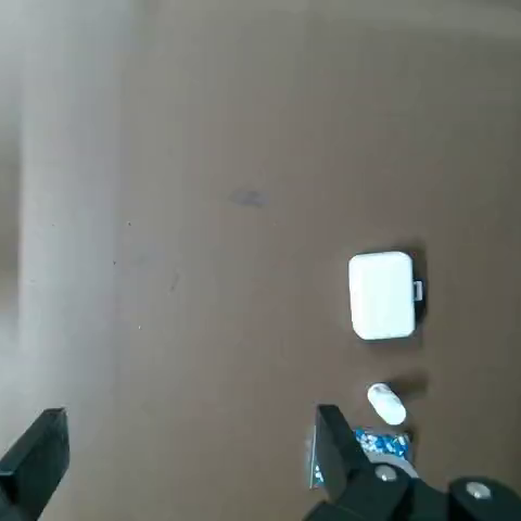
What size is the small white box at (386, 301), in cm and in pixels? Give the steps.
True size ≈ 10.8 cm
Opposite edges: (383, 252), (389, 337)
Size in pixels = √((389 - 383)² + (337 - 252)²) = 85 px
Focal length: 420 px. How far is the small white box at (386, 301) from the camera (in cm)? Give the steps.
Distance from the camera = focal length × true size / size in pixels = 420 × 10.8 / 85 = 53.4 cm
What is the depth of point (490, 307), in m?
0.554
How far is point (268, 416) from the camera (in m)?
0.582
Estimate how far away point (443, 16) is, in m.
0.512
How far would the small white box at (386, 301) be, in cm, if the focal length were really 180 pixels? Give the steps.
Distance from the camera = focal length × true size / size in pixels = 180 × 10.8 / 85 = 22.9 cm
